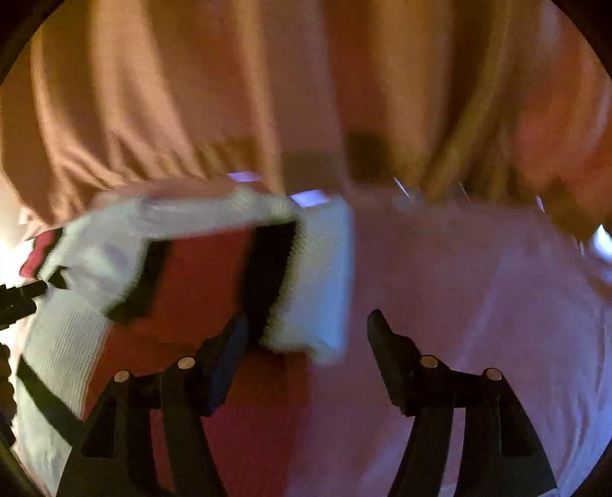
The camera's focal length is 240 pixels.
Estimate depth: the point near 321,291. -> 0.244 m.
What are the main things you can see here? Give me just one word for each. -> Garment, cloth, drapery, gripper
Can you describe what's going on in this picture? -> A knitted garment with pale, red and black areas lies on a pinkish cloth-covered surface, with draped orange-brown fabric behind it. Black gripper fingers reach in from the bottom of the view, and part of another dark device shows at the left edge.
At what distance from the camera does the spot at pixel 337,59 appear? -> 0.240 m.
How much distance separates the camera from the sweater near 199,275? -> 0.262 m.
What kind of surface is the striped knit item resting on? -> A pinkish cloth-covered surface
